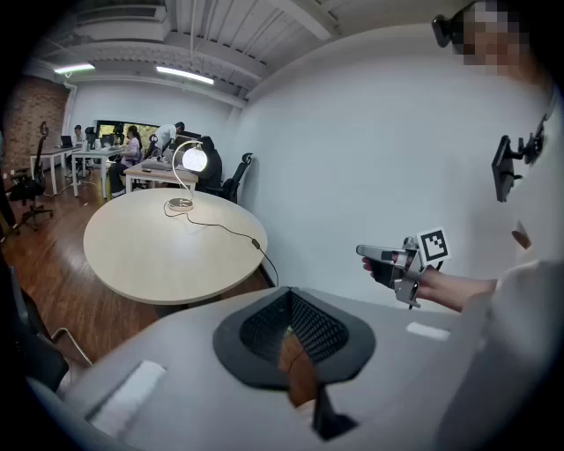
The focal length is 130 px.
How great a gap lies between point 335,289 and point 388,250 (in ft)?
2.22

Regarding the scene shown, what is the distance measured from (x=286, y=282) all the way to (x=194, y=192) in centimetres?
110.6

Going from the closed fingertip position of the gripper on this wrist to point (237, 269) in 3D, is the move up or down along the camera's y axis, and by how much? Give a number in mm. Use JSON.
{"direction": "down", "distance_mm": 121}

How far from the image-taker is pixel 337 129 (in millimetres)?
821

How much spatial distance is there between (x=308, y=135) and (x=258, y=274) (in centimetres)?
148.7

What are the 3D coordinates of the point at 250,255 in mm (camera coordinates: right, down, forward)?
(-151, 140, 585)

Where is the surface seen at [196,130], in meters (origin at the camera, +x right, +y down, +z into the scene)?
(-2.351, -2.534, 2.776)

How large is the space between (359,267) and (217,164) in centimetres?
181.8

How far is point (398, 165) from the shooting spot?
1.766 feet

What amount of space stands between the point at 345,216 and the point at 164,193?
48.39 inches

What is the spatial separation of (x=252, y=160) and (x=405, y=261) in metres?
2.07

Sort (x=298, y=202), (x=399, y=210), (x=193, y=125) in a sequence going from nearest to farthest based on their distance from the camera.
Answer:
1. (x=399, y=210)
2. (x=298, y=202)
3. (x=193, y=125)

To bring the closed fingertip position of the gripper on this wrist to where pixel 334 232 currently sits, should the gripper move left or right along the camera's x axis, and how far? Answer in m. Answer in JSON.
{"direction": "right", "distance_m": 0.318}

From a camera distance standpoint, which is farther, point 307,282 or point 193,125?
point 193,125

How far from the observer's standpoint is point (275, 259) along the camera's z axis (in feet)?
4.22

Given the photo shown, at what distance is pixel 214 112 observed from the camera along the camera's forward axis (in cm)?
273.5

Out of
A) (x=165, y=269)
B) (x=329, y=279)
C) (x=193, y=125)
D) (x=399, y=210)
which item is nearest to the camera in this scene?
(x=165, y=269)

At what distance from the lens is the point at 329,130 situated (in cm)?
87.3

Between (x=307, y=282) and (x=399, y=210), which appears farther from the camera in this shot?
(x=307, y=282)

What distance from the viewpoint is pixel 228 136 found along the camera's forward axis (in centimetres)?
308.6

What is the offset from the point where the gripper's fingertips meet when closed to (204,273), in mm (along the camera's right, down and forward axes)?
(-280, 115, 288)

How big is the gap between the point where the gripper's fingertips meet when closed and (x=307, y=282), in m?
0.96

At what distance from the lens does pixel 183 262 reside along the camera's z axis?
0.39 metres

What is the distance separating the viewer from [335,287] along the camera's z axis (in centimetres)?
78.5

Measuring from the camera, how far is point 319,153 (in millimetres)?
942

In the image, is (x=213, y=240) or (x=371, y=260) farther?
(x=213, y=240)

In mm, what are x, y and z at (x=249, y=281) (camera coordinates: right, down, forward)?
(-352, 591, 1287)
